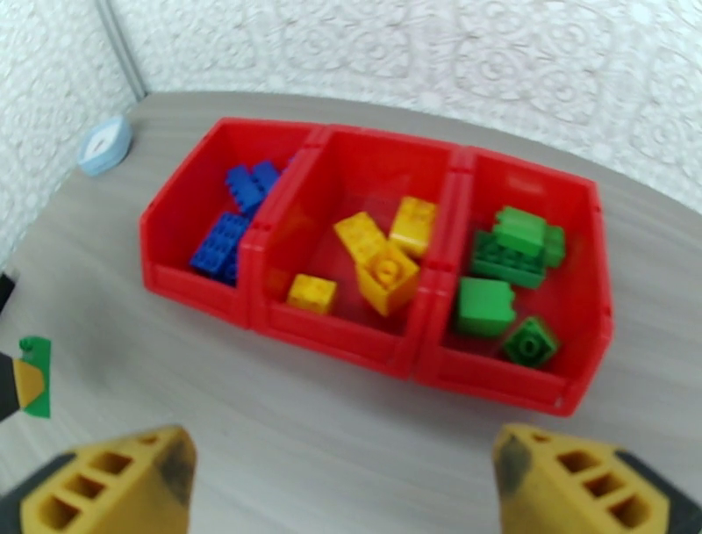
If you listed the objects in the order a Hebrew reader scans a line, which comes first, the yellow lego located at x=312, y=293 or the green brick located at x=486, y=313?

the green brick

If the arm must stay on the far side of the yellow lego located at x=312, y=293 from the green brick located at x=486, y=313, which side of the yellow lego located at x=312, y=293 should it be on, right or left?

left

